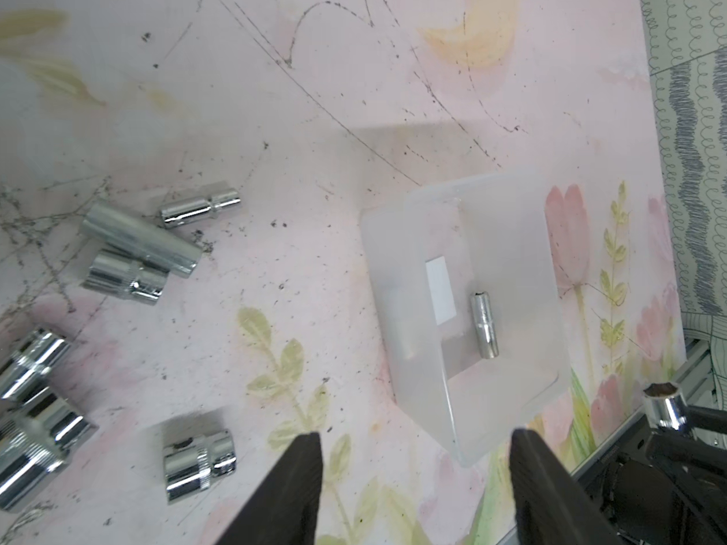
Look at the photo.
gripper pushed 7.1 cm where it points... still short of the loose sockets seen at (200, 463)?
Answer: no
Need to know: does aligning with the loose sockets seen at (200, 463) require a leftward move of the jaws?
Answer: yes
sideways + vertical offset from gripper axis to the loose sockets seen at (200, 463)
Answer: 10.0 cm left, 8.3 cm down
